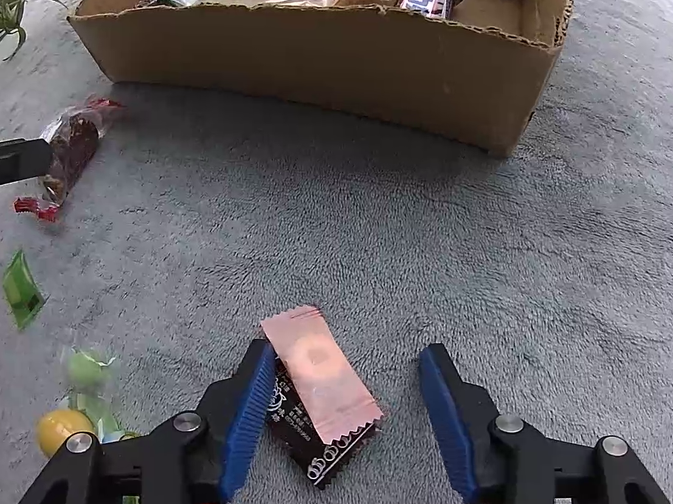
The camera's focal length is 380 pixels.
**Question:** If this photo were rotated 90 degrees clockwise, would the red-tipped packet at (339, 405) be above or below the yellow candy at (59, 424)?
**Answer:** below

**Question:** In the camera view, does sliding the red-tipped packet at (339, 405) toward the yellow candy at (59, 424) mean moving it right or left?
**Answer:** left

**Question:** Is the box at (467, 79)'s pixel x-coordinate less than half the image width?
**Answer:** no

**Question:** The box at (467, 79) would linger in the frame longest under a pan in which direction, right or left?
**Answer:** right

